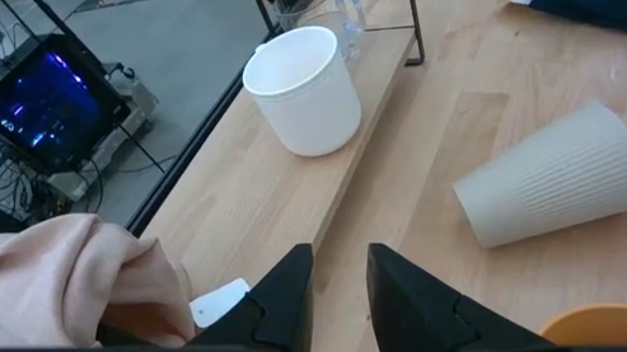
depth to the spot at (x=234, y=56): 2.565 m
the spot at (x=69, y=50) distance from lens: 2.003 m
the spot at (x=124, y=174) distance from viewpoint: 2.161 m
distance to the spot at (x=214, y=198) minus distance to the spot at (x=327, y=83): 0.082 m
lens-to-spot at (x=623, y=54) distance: 0.393 m
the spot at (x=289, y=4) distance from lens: 0.438 m
